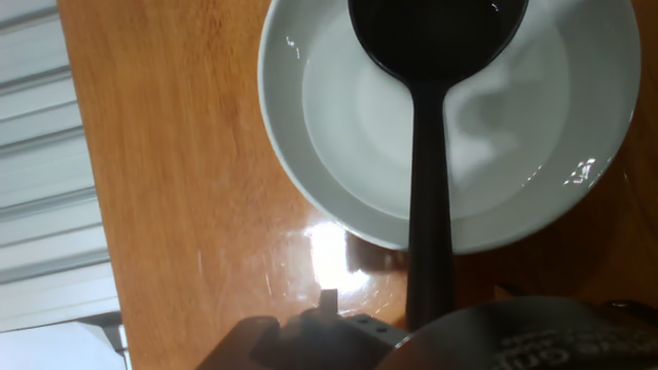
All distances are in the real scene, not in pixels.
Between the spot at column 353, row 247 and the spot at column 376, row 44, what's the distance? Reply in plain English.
~12.8 cm

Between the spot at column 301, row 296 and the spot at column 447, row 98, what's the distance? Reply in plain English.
~15.8 cm

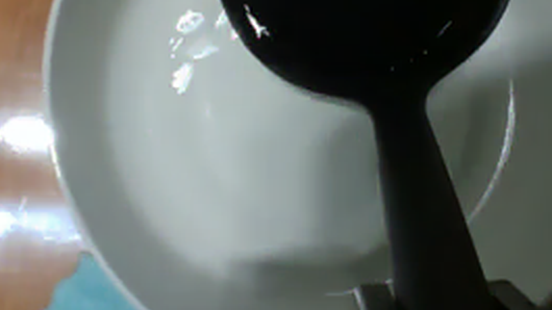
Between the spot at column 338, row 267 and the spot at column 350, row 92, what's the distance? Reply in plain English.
~13.5 cm

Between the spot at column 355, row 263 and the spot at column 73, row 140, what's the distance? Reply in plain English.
~12.0 cm

